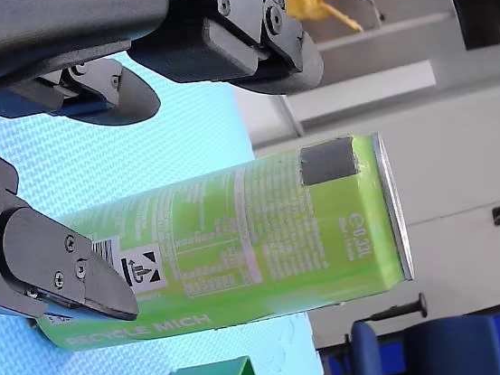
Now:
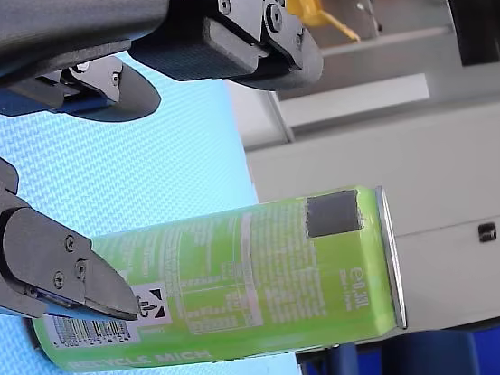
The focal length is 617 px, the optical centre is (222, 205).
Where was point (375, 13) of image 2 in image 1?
[376, 2]
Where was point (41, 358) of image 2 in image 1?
[38, 337]
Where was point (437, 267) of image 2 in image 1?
[453, 254]
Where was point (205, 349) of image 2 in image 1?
[205, 313]
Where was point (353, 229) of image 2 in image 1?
[349, 174]
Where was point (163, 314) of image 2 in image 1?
[158, 278]
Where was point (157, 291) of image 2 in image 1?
[151, 254]
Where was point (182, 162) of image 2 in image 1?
[183, 144]
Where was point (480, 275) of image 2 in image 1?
[497, 258]
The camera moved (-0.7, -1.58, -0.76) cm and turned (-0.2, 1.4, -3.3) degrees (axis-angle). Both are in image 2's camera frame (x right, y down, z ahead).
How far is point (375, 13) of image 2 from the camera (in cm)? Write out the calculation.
In image 1: (376, 2)
Lens distortion: too large to triangulate
Estimated depth ≈ 229.7 cm
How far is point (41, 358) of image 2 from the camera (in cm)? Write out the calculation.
In image 1: (38, 337)
Lens distortion: too large to triangulate
Estimated depth ≈ 23.0 cm
